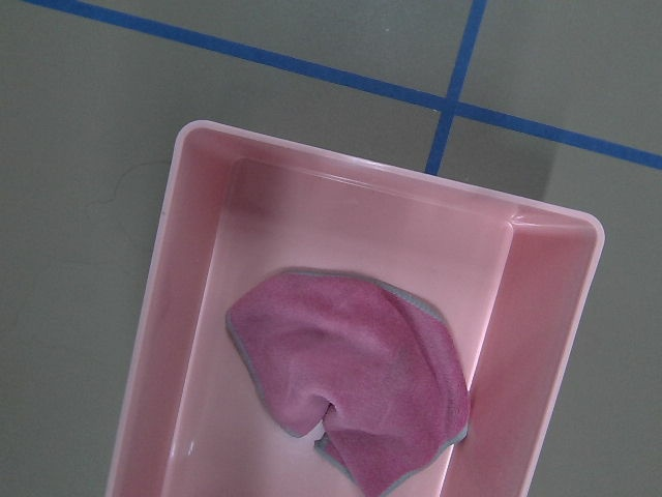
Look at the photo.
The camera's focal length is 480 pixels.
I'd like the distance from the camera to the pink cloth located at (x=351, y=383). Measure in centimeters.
Roughly 31.0 cm.
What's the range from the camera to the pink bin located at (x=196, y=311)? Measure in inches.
It's roughly 14.5 in from the lens.
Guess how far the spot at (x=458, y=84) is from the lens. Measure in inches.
The spot at (x=458, y=84) sits about 14.1 in away.
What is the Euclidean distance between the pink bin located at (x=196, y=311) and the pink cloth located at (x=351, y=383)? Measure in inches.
~5.4 in
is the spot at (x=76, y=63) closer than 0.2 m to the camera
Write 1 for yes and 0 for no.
0
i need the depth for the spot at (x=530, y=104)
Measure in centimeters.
It's 35.9 cm away.
